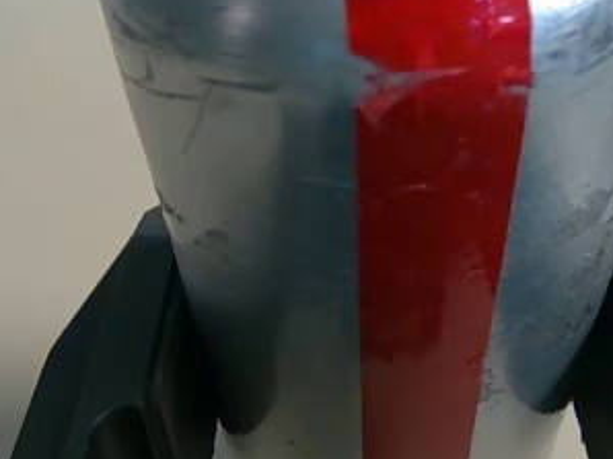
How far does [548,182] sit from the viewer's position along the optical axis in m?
0.066

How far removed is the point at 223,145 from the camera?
0.066m

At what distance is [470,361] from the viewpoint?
0.081 m

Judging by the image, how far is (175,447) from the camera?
0.086 m

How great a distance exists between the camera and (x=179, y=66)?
63mm

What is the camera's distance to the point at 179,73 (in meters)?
0.064

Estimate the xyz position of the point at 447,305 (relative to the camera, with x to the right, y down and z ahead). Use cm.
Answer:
(1.3, 0.7, 7.4)

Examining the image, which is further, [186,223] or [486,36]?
[186,223]

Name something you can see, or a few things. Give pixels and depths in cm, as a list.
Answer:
- bottle [398,68]: 5.8 cm

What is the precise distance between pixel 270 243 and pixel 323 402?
23mm

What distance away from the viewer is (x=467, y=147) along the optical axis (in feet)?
0.202

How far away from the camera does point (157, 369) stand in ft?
0.273

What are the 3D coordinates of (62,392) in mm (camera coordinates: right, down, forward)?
(-24, 16, 82)

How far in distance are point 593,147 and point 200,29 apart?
33mm

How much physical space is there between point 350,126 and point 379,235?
0.012 m
